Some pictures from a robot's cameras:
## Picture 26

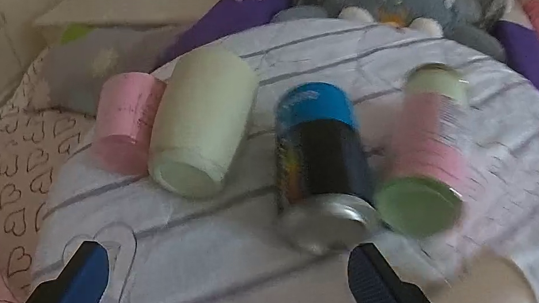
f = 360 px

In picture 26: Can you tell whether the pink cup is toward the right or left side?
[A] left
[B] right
A
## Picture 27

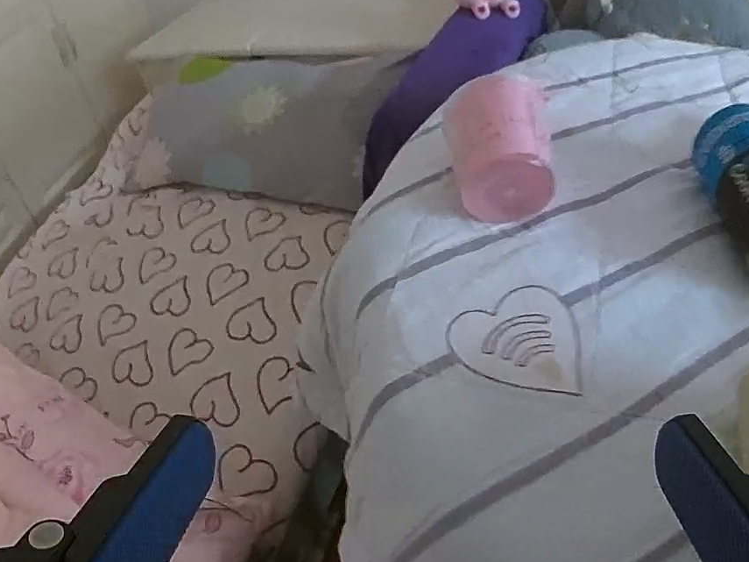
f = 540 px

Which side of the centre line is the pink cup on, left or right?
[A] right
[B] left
A
